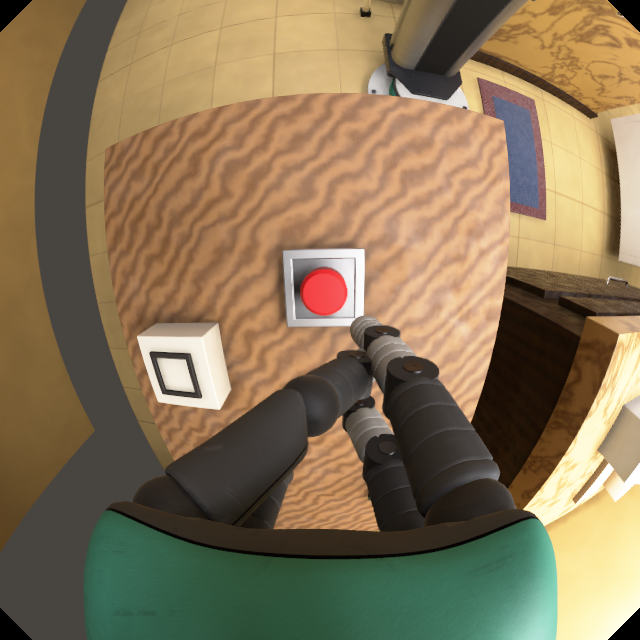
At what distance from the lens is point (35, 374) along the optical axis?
106.2cm

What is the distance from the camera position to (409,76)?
657mm

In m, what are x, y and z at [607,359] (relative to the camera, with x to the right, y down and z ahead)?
(0.443, 0.061, 0.217)

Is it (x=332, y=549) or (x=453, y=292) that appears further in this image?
(x=453, y=292)

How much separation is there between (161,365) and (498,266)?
1.581 ft

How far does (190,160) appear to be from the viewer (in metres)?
0.26

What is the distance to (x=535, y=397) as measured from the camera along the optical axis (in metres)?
0.43

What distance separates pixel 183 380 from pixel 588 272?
2.08 m

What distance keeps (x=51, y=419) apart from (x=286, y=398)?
2.50 meters

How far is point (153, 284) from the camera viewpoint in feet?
1.05

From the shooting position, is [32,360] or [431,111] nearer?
[431,111]

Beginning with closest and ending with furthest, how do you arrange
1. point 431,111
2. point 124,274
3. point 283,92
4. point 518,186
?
1. point 431,111
2. point 124,274
3. point 283,92
4. point 518,186

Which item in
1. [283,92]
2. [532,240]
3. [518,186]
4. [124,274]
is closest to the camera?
[124,274]

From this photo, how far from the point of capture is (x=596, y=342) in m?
0.24

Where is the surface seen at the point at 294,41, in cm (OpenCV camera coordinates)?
(-12.1, -132.1, 71.1)

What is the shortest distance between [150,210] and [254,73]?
3.633 feet

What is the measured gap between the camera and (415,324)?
0.33 m

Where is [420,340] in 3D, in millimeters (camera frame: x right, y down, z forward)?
(137, 28, 335)

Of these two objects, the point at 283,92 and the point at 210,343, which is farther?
the point at 283,92

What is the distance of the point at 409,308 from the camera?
320mm

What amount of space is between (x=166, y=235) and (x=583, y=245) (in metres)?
1.98

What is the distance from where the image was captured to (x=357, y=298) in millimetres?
300

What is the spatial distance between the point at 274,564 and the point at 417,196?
0.33 m
